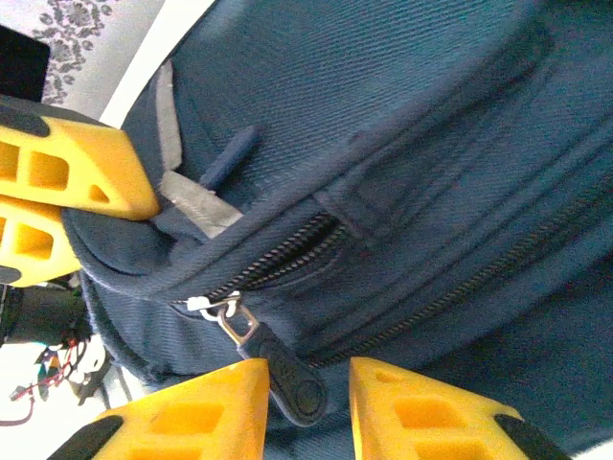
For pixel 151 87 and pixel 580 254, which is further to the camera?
pixel 151 87

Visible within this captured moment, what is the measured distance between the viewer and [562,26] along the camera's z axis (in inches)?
3.54

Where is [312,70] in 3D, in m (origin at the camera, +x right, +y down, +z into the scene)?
(0.002, -0.056, 0.129)

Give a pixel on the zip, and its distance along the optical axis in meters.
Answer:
(278, 254), 0.088 meters

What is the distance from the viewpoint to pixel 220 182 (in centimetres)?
12.6

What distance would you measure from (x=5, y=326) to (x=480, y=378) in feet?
1.37

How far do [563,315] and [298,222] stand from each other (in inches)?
2.53

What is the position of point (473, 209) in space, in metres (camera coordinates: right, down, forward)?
(0.037, -0.006, 0.084)

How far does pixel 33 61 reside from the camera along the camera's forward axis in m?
0.15

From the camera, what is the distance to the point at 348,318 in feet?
0.31

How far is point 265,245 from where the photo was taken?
3.41 inches

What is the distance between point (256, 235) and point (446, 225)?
0.04 meters

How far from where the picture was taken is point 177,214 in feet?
0.38

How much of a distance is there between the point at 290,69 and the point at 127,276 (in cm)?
9.2

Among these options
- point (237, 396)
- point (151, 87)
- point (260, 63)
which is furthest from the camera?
point (151, 87)

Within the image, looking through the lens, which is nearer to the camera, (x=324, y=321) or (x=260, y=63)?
(x=324, y=321)

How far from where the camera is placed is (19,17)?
1.657 ft

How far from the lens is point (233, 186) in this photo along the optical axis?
126 mm
